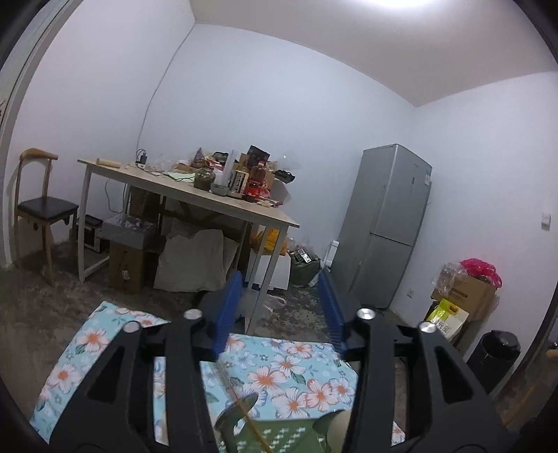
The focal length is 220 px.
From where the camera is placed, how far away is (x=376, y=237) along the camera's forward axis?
1.793m

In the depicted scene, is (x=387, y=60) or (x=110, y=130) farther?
(x=387, y=60)

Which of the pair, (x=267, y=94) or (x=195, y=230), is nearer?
(x=195, y=230)

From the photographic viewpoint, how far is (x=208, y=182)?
3.859 feet

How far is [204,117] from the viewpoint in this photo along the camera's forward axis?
6.461 ft

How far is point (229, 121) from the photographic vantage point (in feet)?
6.617

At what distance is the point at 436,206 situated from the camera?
1.804 m

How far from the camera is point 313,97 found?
2120 millimetres

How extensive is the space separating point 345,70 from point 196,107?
73.57 inches

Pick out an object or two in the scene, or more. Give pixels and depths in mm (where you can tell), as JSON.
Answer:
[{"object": "chair", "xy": [42, 208]}, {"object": "cluttered wooden table", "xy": [223, 208], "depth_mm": 900}, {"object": "holder", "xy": [279, 435]}]

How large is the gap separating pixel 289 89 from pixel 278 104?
253 millimetres

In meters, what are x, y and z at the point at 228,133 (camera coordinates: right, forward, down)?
(-0.532, 2.032, -0.908)

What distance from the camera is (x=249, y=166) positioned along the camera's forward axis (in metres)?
1.749

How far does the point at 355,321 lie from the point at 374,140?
2.681m

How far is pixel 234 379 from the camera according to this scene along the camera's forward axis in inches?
10.99

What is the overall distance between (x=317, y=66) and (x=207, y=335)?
9.287 ft

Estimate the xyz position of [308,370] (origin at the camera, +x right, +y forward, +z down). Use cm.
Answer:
(5.5, 34.1, 28.8)
